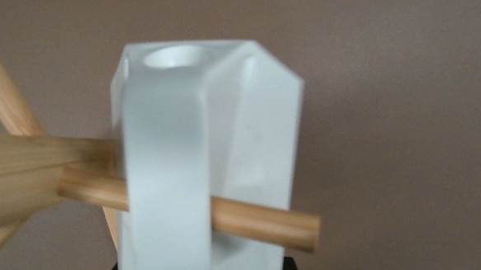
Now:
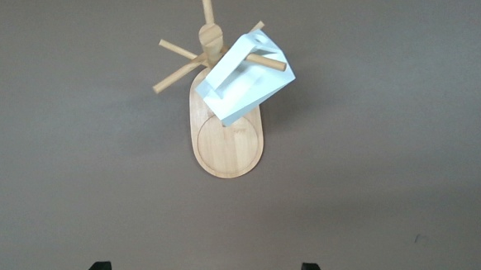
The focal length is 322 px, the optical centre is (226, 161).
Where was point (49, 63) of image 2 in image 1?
out of view
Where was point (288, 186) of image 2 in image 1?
out of view
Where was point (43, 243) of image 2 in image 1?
out of view
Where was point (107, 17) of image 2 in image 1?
out of view
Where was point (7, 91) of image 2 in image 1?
out of view
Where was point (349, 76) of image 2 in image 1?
[355, 93]
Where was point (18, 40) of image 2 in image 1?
out of view
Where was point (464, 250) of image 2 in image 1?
out of view
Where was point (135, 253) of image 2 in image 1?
out of view
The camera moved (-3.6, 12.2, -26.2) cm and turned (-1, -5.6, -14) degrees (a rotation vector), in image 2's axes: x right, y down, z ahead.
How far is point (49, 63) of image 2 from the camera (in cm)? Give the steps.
Match in image 1: out of view, so can't triangulate
Depth ≈ 62.7 cm
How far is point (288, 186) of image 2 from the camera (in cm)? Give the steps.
Match in image 1: out of view, so can't triangulate
Depth ≈ 63.4 cm
